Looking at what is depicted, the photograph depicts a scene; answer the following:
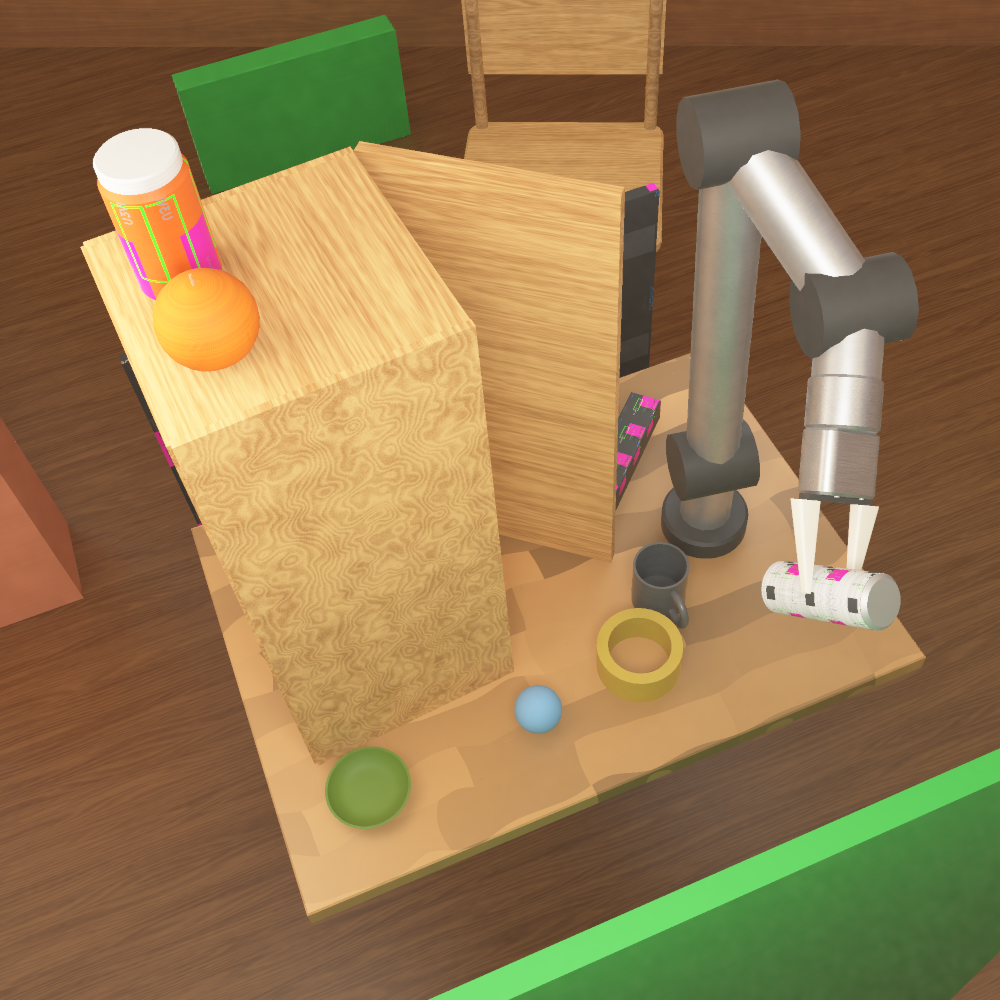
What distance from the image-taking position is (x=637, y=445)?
159.4 centimetres

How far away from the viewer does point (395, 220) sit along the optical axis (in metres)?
1.043

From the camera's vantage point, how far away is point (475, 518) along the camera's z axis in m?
1.163

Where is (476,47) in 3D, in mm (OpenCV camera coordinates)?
(-50, -962, 2487)

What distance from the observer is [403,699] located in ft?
4.484

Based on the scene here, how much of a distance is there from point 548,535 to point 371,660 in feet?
1.154

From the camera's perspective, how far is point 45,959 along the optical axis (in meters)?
2.076

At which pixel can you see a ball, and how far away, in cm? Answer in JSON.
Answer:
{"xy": [538, 709], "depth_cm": 135.5}

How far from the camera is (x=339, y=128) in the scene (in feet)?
10.795

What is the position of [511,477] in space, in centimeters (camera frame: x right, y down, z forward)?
(1.4, -2.8, 145.0)

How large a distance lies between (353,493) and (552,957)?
0.447m

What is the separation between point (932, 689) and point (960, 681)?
5.9 centimetres

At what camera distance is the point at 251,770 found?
226.3 centimetres

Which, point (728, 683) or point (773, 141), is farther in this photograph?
point (728, 683)

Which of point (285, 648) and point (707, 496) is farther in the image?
point (707, 496)

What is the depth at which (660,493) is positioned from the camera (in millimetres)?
1592

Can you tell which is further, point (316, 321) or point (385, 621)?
point (385, 621)

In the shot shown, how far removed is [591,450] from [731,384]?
175 mm

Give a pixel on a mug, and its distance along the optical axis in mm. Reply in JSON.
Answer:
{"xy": [661, 572], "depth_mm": 1504}
